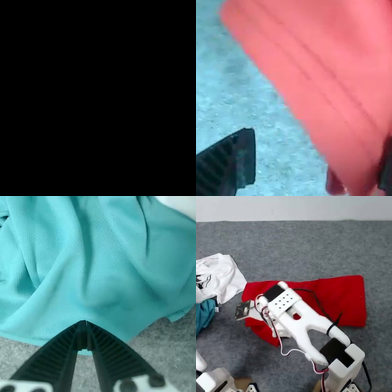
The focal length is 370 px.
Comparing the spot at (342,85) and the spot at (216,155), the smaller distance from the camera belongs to the spot at (216,155).
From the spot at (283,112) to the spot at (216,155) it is 58 millimetres.
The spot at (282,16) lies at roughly 136 millimetres from the camera.
